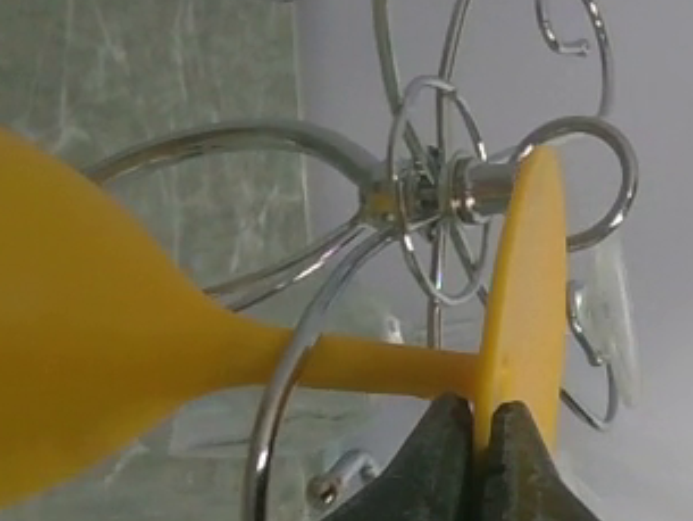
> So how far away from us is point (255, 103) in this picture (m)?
~0.765 metres
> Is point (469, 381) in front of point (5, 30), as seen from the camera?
Yes
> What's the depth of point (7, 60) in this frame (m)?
~0.561 metres
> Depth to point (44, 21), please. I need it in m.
~0.585 metres
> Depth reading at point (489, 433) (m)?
~0.124 metres
